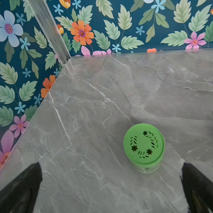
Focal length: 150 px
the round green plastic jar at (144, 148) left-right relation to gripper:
Right
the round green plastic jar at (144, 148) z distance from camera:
9.3in
